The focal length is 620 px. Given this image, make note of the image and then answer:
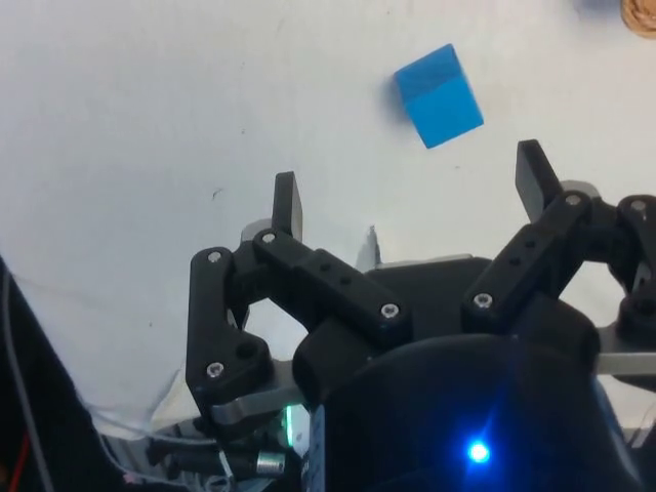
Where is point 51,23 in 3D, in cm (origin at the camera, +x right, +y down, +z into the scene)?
(-20.7, -17.4, 46.7)

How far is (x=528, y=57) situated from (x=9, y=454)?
40.36 inches

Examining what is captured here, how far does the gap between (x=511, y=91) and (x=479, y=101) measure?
2.8cm

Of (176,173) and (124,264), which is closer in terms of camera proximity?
(176,173)

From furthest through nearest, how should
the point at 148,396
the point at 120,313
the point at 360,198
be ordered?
the point at 148,396, the point at 120,313, the point at 360,198

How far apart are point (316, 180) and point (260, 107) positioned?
0.300ft

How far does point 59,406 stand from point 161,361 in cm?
33.2

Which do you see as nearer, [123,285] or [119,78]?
[119,78]

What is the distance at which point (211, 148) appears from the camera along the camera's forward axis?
0.551 m

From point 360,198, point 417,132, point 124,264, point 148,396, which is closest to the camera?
point 417,132

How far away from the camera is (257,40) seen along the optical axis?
0.485m

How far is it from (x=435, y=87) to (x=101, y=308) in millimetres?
439

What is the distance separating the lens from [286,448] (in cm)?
85.8

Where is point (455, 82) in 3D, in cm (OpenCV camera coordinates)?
(9.3, -13.0, 46.5)

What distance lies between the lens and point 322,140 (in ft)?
1.812

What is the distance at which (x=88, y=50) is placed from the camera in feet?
1.587

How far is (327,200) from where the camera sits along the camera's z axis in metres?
0.600

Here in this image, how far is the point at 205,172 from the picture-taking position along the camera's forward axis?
569 millimetres

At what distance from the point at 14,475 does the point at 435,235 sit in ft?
2.788

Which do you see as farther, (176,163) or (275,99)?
(176,163)

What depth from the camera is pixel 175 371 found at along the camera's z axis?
784 mm

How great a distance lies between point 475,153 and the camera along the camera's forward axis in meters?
0.571

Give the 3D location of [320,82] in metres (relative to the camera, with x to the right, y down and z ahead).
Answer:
(-0.008, -0.143, 0.512)
